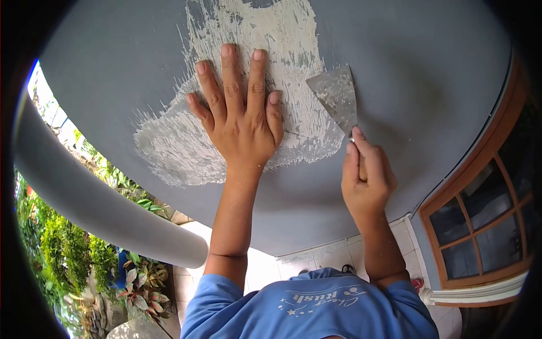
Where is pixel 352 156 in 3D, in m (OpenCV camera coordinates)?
(0.091, -0.021, 0.203)

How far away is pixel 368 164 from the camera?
18.7cm

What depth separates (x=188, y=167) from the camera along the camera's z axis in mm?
276

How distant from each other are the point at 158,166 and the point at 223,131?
6.32 inches

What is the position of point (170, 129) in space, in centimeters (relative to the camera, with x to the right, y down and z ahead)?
(-15.2, -6.2, 20.1)

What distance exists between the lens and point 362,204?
0.209 meters

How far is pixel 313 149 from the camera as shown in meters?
0.300

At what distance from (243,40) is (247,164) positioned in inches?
6.25

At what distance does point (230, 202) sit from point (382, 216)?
0.812 feet

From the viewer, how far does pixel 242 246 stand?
0.323 metres

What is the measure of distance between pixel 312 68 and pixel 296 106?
59mm

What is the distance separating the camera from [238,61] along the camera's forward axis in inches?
5.96

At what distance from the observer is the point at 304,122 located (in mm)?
248

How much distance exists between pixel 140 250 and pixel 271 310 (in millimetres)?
1433

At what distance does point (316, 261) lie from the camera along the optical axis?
1257 millimetres

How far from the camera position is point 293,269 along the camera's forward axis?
1240mm

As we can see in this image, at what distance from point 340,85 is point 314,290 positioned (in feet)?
1.087

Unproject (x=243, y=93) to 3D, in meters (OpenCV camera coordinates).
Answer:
(-0.041, -0.090, 0.180)
